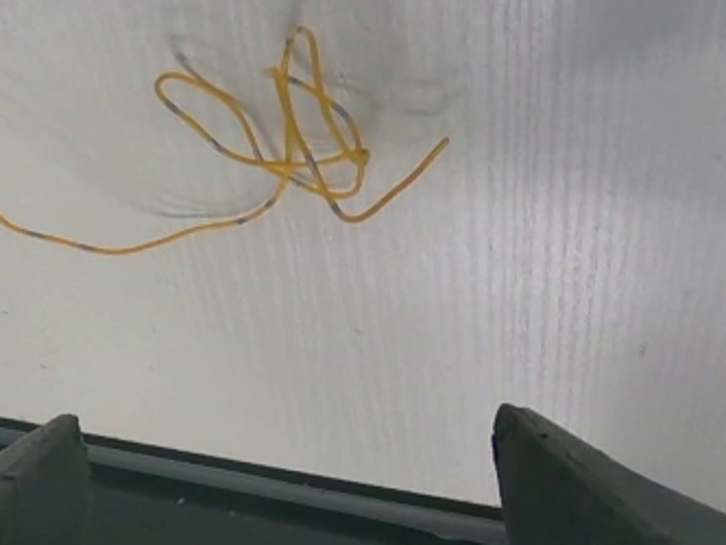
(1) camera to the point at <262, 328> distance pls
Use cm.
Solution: From where the picture was taken, the point at <262, 328> is about 26.6 cm away.
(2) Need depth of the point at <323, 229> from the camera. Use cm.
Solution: The point at <323, 229> is at a depth of 23.2 cm.
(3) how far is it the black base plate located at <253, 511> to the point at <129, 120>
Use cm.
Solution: The Euclidean distance from the black base plate located at <253, 511> to the point at <129, 120> measures 18.7 cm.
